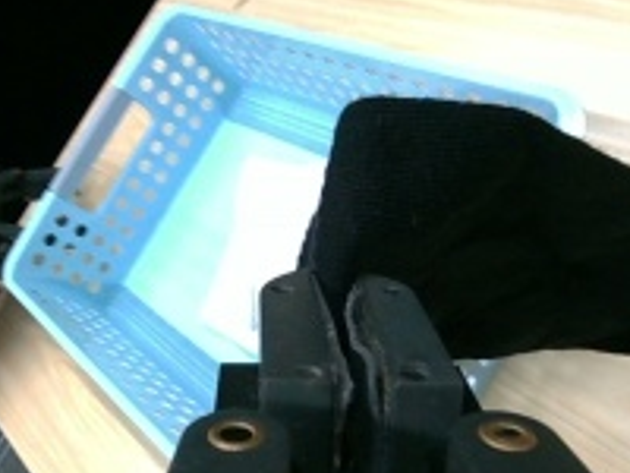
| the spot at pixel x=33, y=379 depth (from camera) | 49.7cm |
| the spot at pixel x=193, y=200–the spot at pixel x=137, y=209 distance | 4.0cm |
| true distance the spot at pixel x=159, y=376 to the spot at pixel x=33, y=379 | 16.2cm |
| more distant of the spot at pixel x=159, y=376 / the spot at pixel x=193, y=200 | The spot at pixel x=193, y=200 |
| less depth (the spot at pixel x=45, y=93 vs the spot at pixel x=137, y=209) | The spot at pixel x=137, y=209 |
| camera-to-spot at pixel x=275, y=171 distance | 44.9cm |
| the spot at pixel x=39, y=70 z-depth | 120.0cm |
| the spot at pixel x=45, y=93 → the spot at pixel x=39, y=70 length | 4.0cm |
